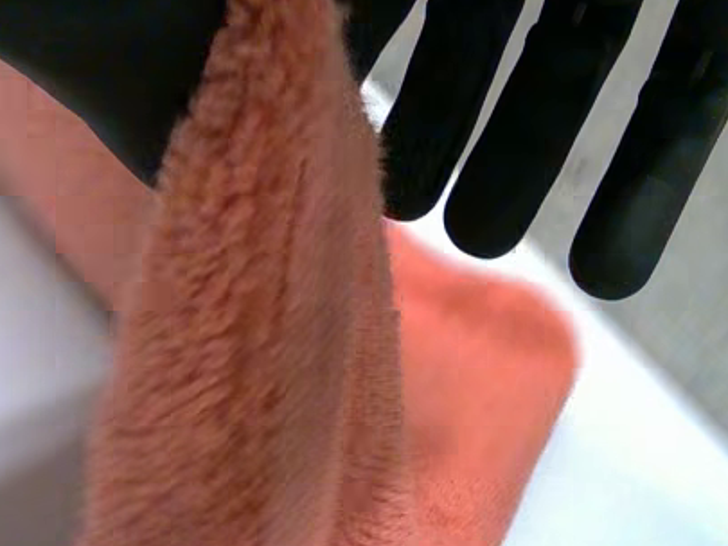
Q: quick q: the spot at (689, 496) under 8 inches from the cam?
A: No.
Q: Now determine: the spot at (504, 545) or the spot at (628, 313), which is farther from the camera? Tell me briefly.
A: The spot at (628, 313) is the farther one.
Q: What distance separates the spot at (565, 539) from the spot at (648, 367)? Give it in inches. Roughly is fine. Tell me briefly.
A: Roughly 12 inches in a straight line.
Q: Work out how far the spot at (648, 367) is from the camera's viewpoint. Give it in inches. Roughly is fine. Tell me briefly.
A: 22 inches.
Q: Looking at this photo, what's the depth of the spot at (561, 543)? Give it in inches. Roughly is fine. Tell me briefly.
A: It's 12 inches away.
Q: Any idea how far the spot at (504, 545) is from the spot at (689, 496)? Give it in inches. Roughly is fine. Tell me briefly.
A: approx 8 inches
